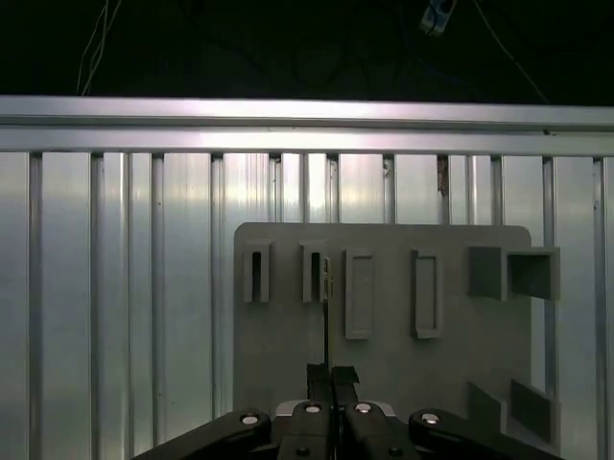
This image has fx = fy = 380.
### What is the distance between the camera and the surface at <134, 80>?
approx. 105.8 centimeters

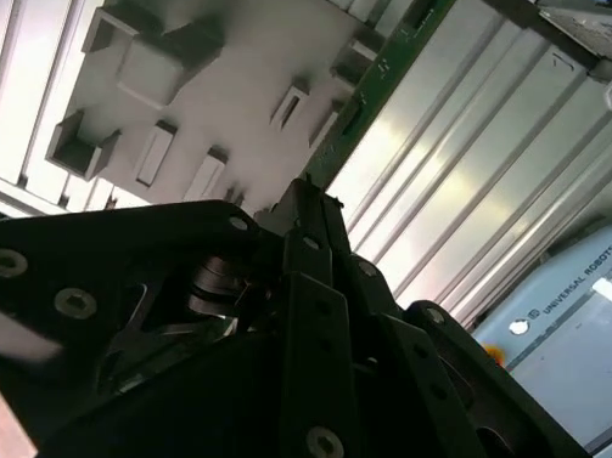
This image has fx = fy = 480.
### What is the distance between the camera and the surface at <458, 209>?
approx. 43.2 centimeters

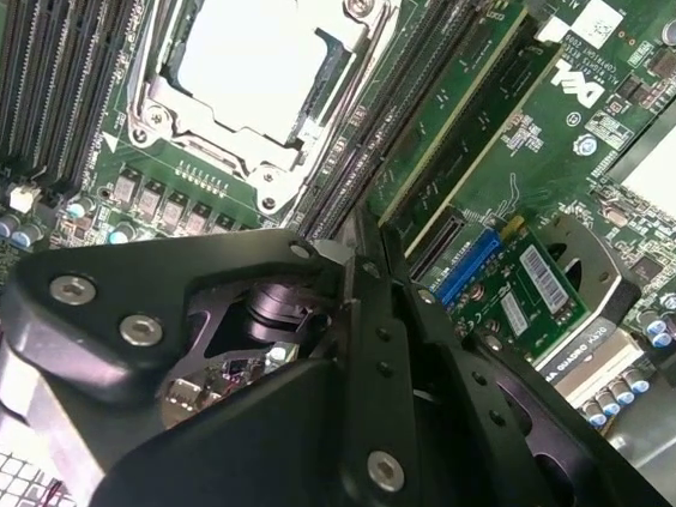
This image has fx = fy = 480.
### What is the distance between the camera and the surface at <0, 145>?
approx. 18.5 centimeters

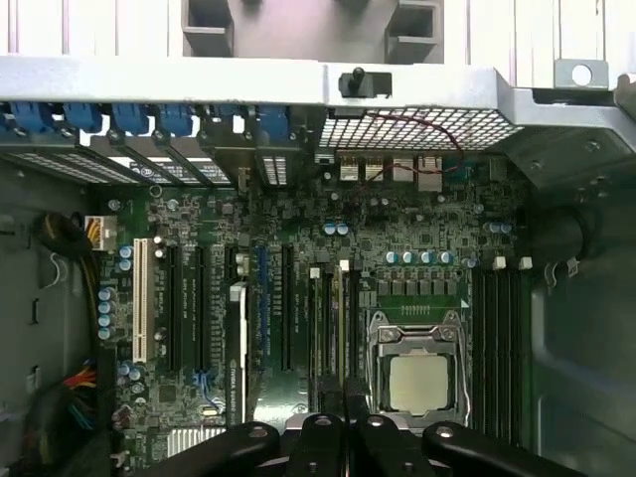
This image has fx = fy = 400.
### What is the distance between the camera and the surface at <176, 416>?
approx. 28.3 centimeters

